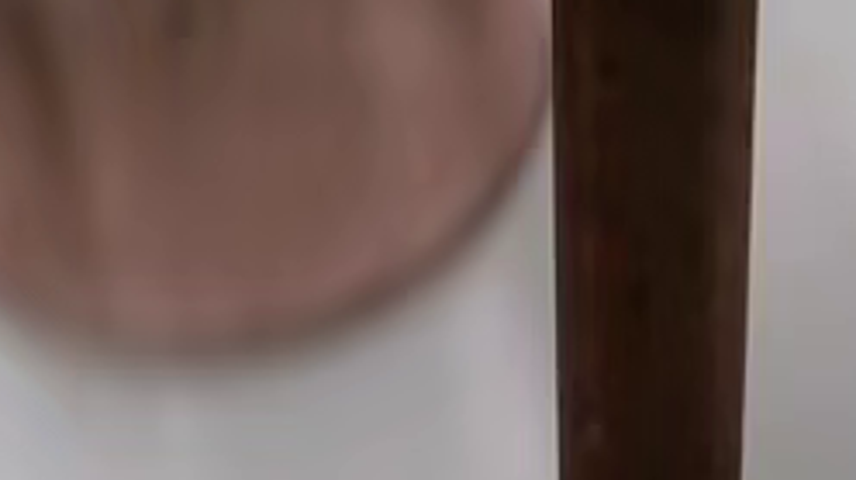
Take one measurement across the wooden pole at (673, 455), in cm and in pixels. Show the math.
True span ≈ 1.1 cm
Edge pixels: (560, 455), (740, 455)
Span in the image = 740 - 560 = 180 px
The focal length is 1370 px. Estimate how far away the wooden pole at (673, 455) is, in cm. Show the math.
Depth = focal length · true span / span in the image = 1370 · 1.1 / 180 = 8.4 cm
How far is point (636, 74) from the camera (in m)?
0.084
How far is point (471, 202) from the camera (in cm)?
26.4
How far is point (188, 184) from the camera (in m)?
0.259
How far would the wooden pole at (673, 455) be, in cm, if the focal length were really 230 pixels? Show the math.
Depth = focal length · true span / span in the image = 230 · 1.1 / 180 = 1.4 cm
